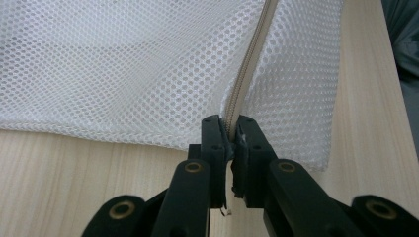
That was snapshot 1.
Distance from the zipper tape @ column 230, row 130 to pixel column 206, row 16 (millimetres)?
123 mm.
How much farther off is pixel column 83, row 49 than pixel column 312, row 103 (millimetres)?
74 mm.
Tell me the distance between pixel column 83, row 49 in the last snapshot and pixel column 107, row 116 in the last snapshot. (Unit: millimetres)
75 mm.
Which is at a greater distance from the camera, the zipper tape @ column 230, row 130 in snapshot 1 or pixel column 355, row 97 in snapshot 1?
Pixel column 355, row 97 in snapshot 1.
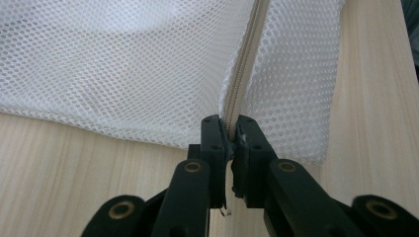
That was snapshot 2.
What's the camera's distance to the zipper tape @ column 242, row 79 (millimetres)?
100 mm.
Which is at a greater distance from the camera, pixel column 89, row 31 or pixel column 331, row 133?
Pixel column 89, row 31.
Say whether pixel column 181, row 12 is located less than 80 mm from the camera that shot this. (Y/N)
N.
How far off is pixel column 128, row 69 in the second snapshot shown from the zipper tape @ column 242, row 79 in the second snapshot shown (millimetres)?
118 mm.
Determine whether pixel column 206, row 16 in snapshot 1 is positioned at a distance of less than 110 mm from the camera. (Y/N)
N.
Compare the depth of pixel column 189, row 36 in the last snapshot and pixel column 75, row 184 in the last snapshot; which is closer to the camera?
Pixel column 75, row 184 in the last snapshot.
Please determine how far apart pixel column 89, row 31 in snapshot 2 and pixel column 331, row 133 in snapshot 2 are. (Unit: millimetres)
224 mm.
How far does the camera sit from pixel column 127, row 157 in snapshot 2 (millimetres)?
160 mm.
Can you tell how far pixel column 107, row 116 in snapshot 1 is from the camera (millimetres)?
172 mm.
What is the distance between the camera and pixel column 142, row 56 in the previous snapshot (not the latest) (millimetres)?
190 mm.
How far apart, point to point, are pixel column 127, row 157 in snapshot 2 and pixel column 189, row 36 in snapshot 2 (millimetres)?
113 mm.
